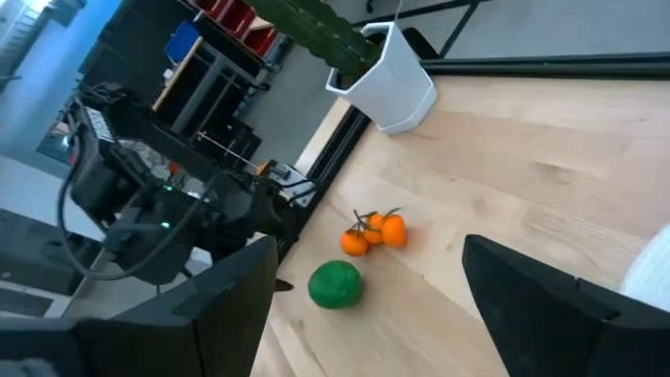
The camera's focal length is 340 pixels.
farther one between the point at (x=450, y=19) and the point at (x=65, y=62)	the point at (x=65, y=62)
depth to the point at (x=557, y=337)	0.067 meters
the point at (x=450, y=19) to the point at (x=65, y=62) straight line	4.204 meters
